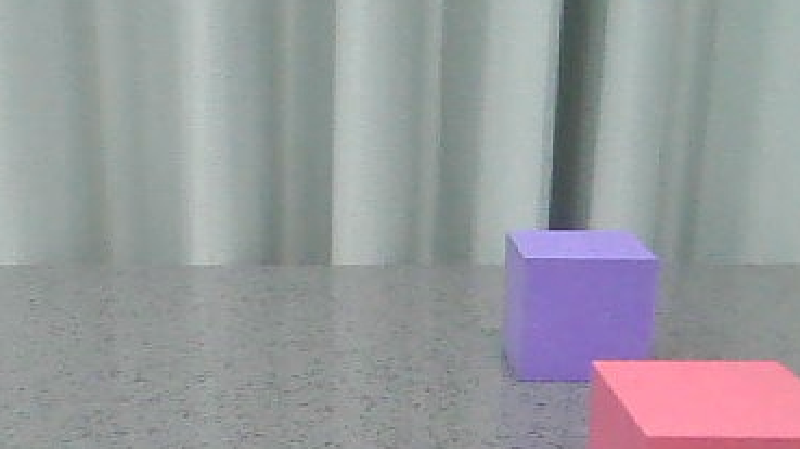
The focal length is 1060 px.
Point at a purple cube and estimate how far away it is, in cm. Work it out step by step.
Location: (582, 285)
Opposite edges: (582, 231), (582, 380)
Apparent size = 380 − 231 = 149 px
Real size ≈ 7.3 cm
Distance from the camera = focal length × real size / apparent size = 1060 × 7.3 / 149 = 51.9 cm
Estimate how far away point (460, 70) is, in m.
0.705
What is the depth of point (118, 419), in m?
0.450
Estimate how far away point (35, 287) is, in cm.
65.2
